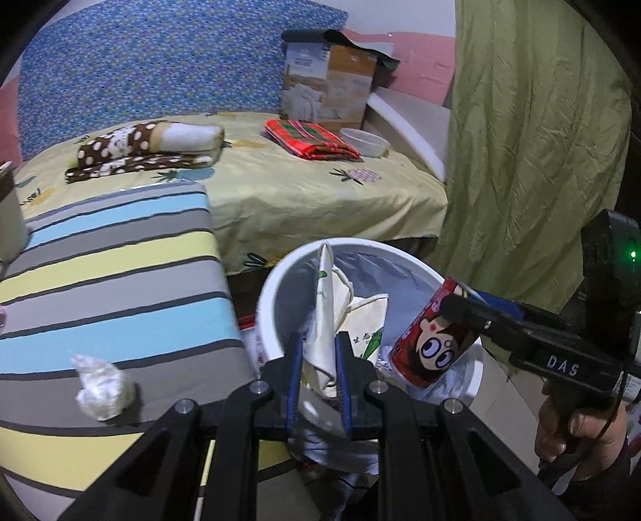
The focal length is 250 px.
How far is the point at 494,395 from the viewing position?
734 millimetres

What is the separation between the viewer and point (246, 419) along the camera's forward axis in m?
0.062

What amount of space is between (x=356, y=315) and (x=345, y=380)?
0.245 feet

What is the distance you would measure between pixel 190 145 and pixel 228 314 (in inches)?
21.93

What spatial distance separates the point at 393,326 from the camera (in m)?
0.329

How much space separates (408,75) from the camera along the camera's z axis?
0.886 m

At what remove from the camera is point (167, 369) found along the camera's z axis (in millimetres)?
151

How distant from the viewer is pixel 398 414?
0.210 feet

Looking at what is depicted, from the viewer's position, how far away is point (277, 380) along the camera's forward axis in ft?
0.278

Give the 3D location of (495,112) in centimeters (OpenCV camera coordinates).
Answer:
(64.6, -59.4, 56.6)

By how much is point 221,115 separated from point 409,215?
1070 millimetres

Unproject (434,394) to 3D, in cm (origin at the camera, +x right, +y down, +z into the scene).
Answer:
(13.2, 13.3, 23.3)

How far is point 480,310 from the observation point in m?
0.128

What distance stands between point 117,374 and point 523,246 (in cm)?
101.0

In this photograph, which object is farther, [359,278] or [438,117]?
[438,117]

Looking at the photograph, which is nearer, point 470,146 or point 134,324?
point 134,324

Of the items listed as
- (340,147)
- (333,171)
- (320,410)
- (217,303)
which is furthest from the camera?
(340,147)
